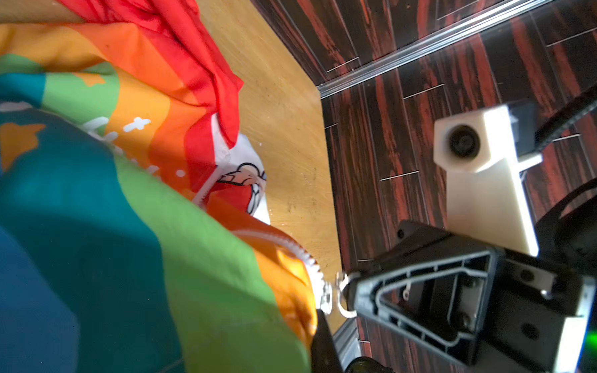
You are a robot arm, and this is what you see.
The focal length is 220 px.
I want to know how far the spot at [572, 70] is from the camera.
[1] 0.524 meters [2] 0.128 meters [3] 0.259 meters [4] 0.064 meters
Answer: [1] 0.524 meters
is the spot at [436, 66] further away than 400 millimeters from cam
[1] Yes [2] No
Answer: [1] Yes
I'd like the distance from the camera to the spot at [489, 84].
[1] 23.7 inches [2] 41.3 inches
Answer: [1] 23.7 inches
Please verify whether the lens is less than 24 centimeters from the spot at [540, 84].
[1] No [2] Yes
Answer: [1] No
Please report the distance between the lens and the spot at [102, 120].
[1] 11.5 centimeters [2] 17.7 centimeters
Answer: [2] 17.7 centimeters
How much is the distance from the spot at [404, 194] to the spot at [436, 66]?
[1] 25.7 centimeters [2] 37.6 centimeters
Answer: [2] 37.6 centimeters
